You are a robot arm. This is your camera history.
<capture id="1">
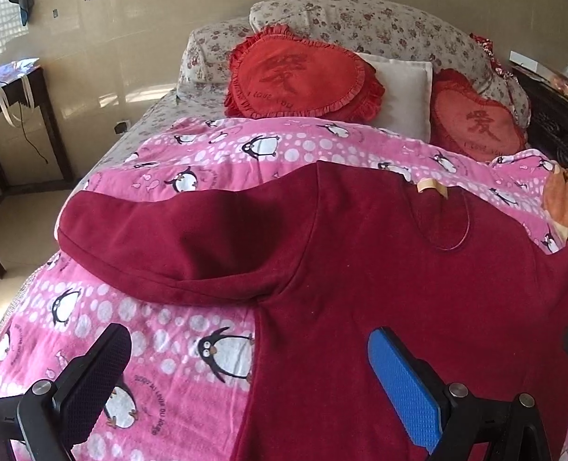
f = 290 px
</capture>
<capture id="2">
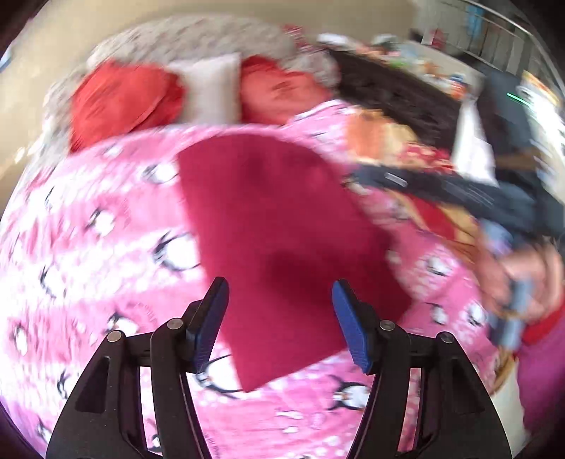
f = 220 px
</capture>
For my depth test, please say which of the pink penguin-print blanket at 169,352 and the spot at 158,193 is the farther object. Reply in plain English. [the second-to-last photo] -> The spot at 158,193 is the farther one.
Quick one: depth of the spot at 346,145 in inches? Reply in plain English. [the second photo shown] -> 17.4 in.
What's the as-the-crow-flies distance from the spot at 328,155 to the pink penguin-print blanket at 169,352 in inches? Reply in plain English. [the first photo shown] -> About 11.9 in apart.
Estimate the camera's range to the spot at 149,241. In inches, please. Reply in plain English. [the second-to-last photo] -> 11.1 in from the camera.
